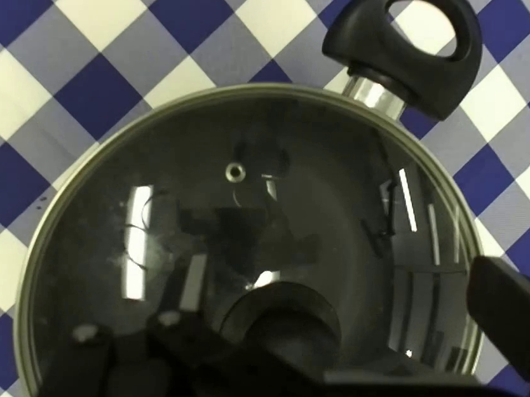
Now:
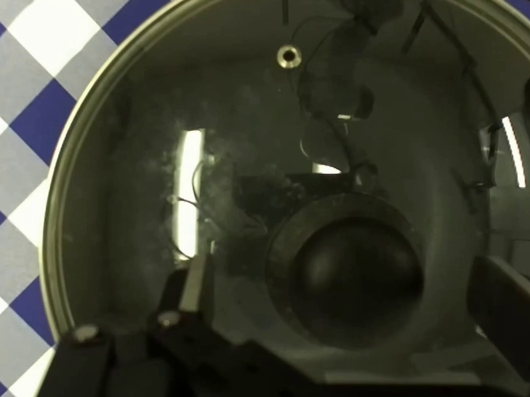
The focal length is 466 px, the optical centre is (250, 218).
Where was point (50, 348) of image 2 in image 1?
[4, 392]
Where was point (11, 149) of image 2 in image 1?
out of view
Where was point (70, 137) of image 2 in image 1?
[43, 231]
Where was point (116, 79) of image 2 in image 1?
[84, 179]
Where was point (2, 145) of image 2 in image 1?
out of view
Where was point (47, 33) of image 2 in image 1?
out of view
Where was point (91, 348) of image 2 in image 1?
on the gripper
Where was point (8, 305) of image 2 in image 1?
out of view
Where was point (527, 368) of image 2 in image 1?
on the gripper
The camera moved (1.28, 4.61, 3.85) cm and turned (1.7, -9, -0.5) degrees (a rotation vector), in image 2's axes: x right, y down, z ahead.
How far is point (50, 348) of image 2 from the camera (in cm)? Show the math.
In image 1: (4, 392)
Lens distortion: small
Without the rotation = (4, 392) rotated by (-1.7, 9, 0.5) degrees = (88, 394)
Shift in y = 394 - 348 = 46 px
Pixels from centre = 394 - 218 = 176 px
Depth = (focal length * move down - pixels from centre * move ahead) / shift = (466 * 4.61 - 176 * 3.85) / 46 = (2148.26 - 677.6) / 46 = 1470.66 / 46 = 32.0 cm
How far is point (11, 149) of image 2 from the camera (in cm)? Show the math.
In image 1: out of view, so can't triangulate
Estimated depth ≈ 30.0 cm
